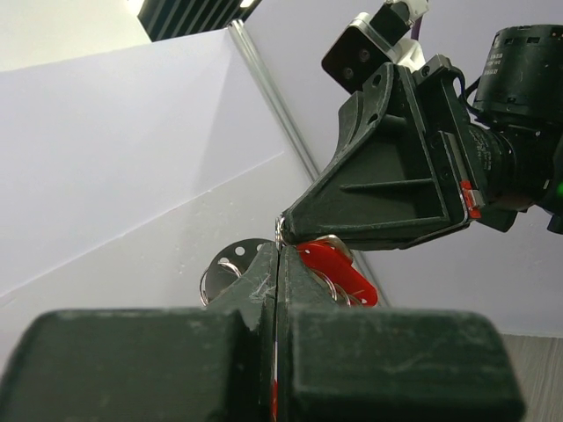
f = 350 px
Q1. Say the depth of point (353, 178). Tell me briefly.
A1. 16.8 centimeters.

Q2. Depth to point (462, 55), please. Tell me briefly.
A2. Approximately 61.0 centimeters.

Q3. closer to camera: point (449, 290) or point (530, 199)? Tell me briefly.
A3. Should be point (530, 199).

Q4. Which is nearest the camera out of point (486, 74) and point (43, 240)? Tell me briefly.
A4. Point (486, 74) is closer.

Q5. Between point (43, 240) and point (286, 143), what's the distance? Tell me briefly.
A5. Approximately 59.7 centimeters.

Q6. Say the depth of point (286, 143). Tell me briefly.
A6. The camera is 93.6 centimeters from point (286, 143).

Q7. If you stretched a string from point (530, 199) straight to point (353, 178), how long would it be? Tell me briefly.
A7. Straight line: 14.5 centimeters.

